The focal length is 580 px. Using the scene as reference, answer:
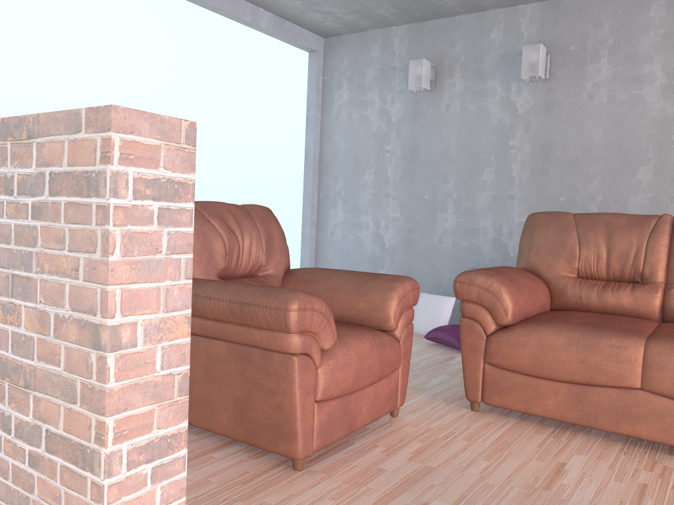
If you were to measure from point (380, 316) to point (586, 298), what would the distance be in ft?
3.90

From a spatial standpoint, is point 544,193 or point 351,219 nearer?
point 544,193

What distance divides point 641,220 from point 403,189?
2.11 meters

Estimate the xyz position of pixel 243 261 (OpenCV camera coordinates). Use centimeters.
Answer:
(-42, 4, 262)

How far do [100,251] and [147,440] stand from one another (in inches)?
15.4

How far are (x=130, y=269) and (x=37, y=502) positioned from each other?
1.84ft

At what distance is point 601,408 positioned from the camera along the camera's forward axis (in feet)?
7.80

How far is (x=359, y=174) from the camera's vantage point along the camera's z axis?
5.05 meters

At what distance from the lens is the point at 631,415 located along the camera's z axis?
2.31 meters

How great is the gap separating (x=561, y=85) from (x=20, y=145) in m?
3.76

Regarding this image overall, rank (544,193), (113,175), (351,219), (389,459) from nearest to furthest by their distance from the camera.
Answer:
(113,175)
(389,459)
(544,193)
(351,219)

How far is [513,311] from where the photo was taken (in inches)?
102

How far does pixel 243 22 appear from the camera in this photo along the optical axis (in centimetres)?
446

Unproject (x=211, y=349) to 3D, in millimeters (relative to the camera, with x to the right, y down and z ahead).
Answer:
(-452, 350, 2104)

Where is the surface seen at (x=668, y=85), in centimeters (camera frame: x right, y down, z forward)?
(212, -107, 373)

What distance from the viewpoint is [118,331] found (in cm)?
109

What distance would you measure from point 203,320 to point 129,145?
1.11m

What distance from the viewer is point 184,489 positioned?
1253mm

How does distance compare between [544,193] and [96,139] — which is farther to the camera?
[544,193]

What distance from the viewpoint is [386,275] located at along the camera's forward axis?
261 centimetres

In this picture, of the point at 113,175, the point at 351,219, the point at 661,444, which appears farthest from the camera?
the point at 351,219

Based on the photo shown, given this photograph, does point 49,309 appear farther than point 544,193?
No

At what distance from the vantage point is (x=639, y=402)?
2.30 m
